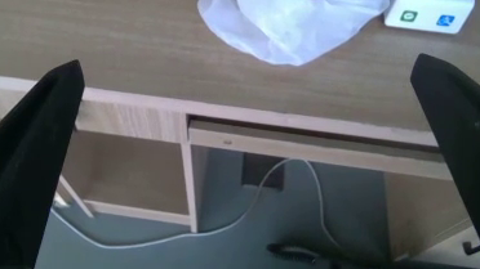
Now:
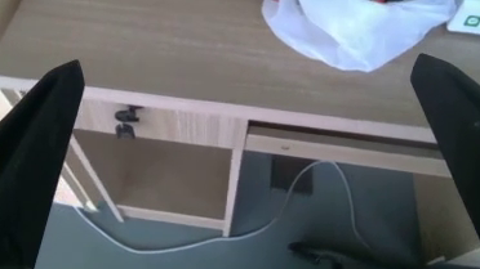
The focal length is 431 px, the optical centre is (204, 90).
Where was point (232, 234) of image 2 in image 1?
[201, 230]
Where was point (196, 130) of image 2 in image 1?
[139, 124]
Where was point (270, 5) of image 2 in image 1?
[206, 0]
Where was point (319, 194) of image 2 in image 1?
[286, 192]
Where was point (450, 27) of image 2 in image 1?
[388, 22]
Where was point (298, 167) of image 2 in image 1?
[268, 165]
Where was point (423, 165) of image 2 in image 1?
[365, 159]
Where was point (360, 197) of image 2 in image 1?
[330, 194]
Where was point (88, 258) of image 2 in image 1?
[56, 252]
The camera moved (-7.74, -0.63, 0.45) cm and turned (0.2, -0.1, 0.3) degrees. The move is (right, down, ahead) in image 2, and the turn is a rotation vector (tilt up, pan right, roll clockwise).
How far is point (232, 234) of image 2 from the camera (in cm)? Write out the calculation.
Same point in image 1: (201, 230)
Lens distortion: small
With the camera's turn undone = (201, 230) rotated by (-0.2, 0.1, -0.3) degrees = (202, 232)
Shift in x = 202 - 232 = -30 px
Pixels from centre = 202 - 204 = -2 px
Depth = (focal length * move right - pixels from centre * move ahead) / shift = (431 * (-7.74) - (-2) * 0.45) / (-30) = (-3335.94 - (-0.9)) / (-30) = -3335.04 / (-30) = 111.2 cm
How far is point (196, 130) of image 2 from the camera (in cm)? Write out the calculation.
Same point in image 1: (139, 124)
Lens distortion: small
With the camera's turn undone = (139, 124) rotated by (-0.2, 0.1, -0.3) degrees = (140, 126)
Shift in x = 140 - 196 = -56 px
Pixels from centre = 140 - 204 = -64 px
Depth = (focal length * move right - pixels from centre * move ahead) / shift = (431 * (-7.74) - (-64) * 0.45) / (-56) = (-3335.94 - (-28.8)) / (-56) = -3307.14 / (-56) = 59.1 cm
